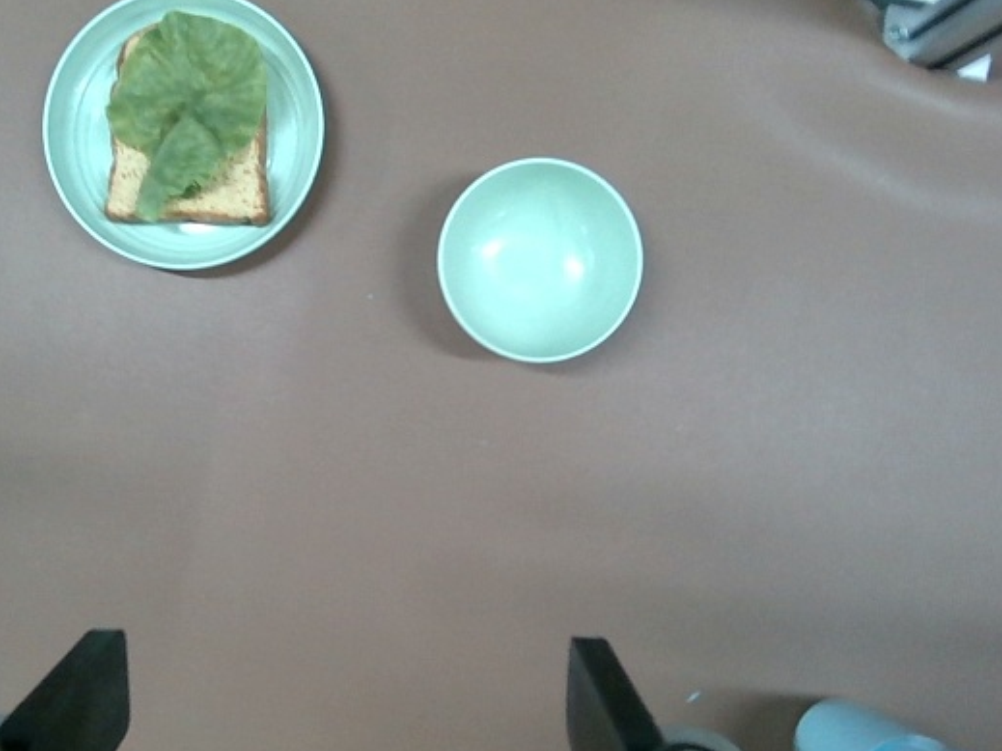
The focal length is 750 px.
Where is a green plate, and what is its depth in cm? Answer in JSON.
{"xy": [78, 91], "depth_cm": 53.2}
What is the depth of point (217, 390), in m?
0.552
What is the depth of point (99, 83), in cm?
53.3
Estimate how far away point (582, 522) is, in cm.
55.0
